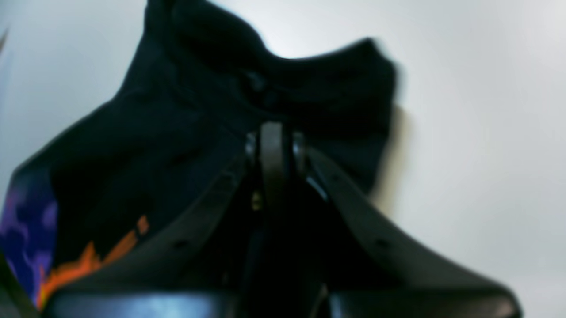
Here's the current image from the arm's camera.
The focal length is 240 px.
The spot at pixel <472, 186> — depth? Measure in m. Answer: It's about 0.145m away.
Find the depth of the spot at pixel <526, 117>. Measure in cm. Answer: About 14.8cm from the camera.
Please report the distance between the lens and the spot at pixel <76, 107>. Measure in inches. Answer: Approximately 8.8in.
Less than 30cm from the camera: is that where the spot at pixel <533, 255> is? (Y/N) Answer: Y.
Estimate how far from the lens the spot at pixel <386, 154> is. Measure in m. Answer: 0.159m from the camera.
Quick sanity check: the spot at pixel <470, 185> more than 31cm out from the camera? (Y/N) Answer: N.
